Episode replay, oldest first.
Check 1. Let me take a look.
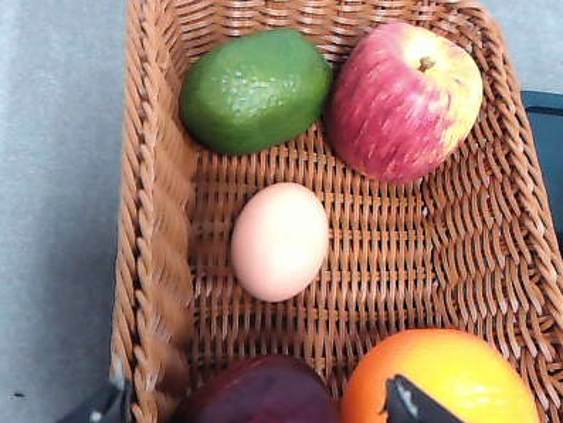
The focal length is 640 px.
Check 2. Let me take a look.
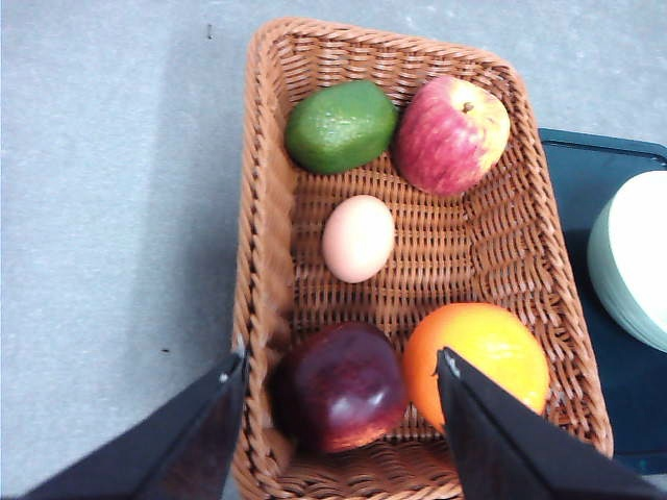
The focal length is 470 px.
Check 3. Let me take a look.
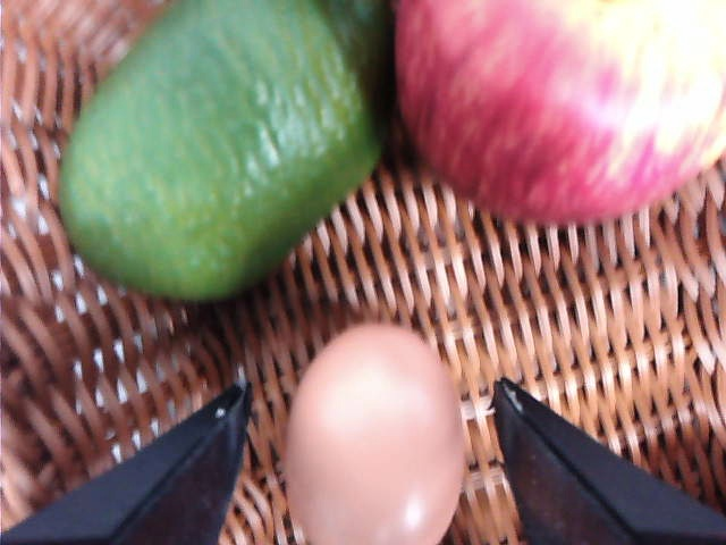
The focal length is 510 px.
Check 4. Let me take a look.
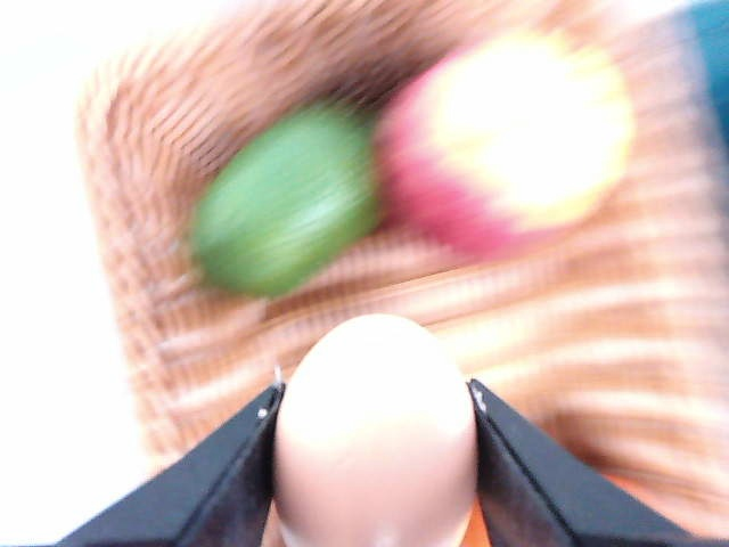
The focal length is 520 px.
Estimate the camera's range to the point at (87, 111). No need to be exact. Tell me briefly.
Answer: Somewhere near 0.18 m.
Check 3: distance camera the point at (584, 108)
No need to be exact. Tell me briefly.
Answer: Roughly 0.07 m from the viewpoint.
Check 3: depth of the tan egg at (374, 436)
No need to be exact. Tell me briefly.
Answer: Its depth is about 0.11 m.
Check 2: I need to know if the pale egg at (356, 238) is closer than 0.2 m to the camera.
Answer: no
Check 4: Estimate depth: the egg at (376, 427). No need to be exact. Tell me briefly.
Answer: About 0.10 m.
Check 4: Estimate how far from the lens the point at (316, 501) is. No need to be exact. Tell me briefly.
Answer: Somewhere near 0.10 m.
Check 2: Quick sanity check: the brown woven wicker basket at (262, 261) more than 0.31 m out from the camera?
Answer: no
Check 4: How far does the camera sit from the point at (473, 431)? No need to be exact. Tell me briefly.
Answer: About 0.10 m from the camera.
